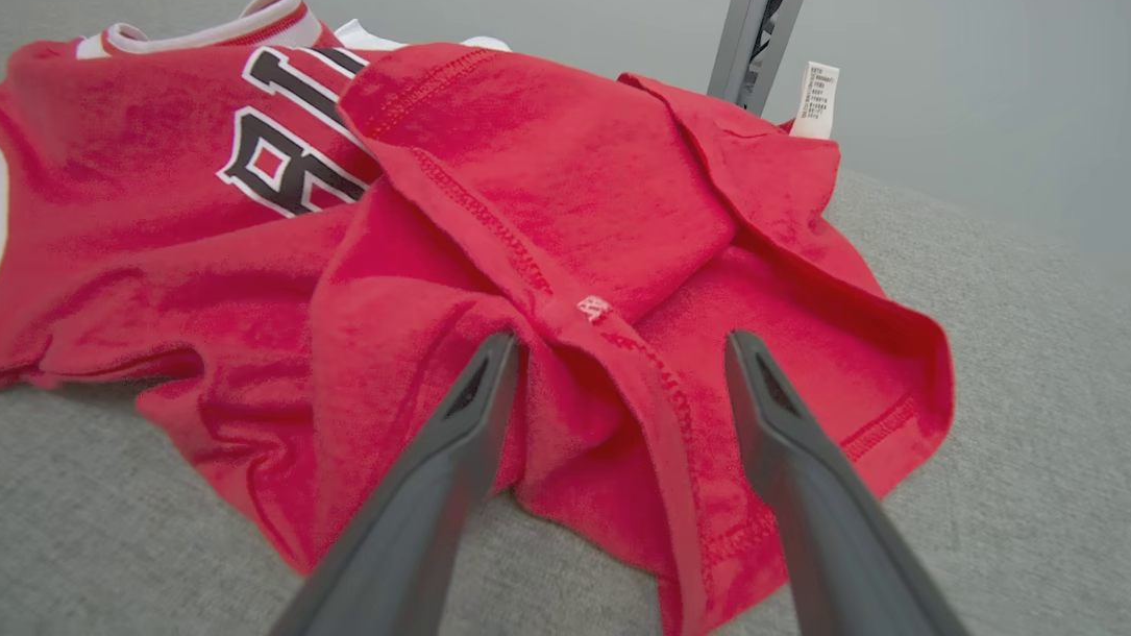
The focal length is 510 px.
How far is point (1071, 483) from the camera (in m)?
0.151
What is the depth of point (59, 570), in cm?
9.7
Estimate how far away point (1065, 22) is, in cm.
42.3
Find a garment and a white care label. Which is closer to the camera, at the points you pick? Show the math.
Garment: at (272, 248), depth ≈ 13.1 cm
White care label: at (814, 118), depth ≈ 23.0 cm
Comparison: 13.1 < 23.0
Closer: garment
